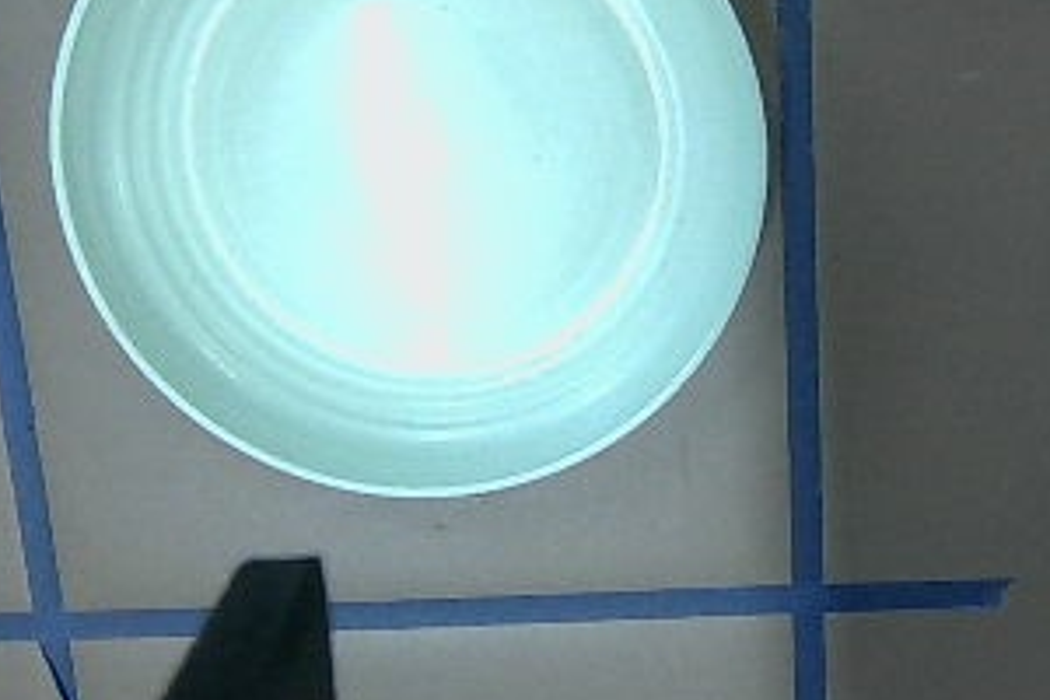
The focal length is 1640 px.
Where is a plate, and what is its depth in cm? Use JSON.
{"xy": [411, 120], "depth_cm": 46.6}
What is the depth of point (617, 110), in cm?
46.4
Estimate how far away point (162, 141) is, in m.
0.463
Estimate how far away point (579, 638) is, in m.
0.518
